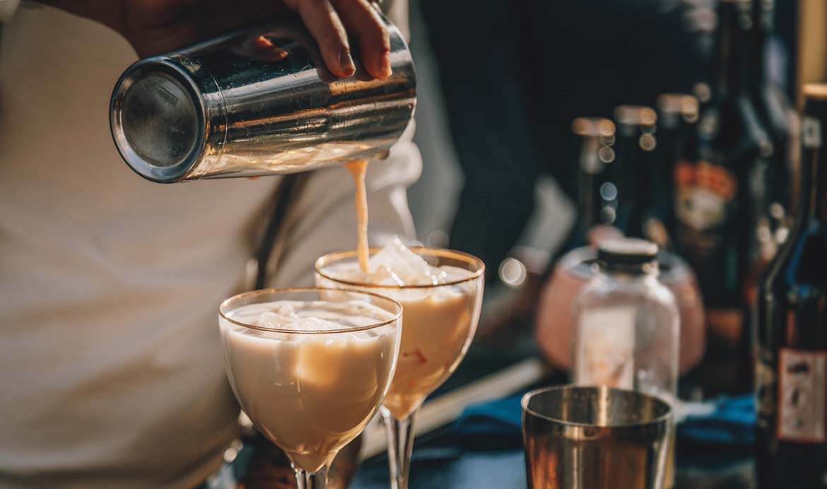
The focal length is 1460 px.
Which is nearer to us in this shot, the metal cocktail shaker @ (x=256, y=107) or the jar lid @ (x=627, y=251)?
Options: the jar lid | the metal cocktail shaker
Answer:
the metal cocktail shaker
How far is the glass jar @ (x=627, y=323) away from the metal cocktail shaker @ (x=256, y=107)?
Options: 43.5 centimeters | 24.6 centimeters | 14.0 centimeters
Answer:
43.5 centimeters
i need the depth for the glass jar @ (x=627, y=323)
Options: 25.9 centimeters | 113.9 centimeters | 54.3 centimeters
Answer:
113.9 centimeters
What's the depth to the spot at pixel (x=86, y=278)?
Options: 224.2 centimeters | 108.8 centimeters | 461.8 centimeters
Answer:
108.8 centimeters
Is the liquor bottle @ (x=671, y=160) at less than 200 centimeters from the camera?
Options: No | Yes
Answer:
Yes
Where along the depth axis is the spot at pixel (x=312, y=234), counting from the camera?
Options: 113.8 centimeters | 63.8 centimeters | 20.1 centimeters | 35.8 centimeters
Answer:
113.8 centimeters
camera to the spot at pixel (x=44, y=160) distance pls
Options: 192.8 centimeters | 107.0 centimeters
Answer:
107.0 centimeters
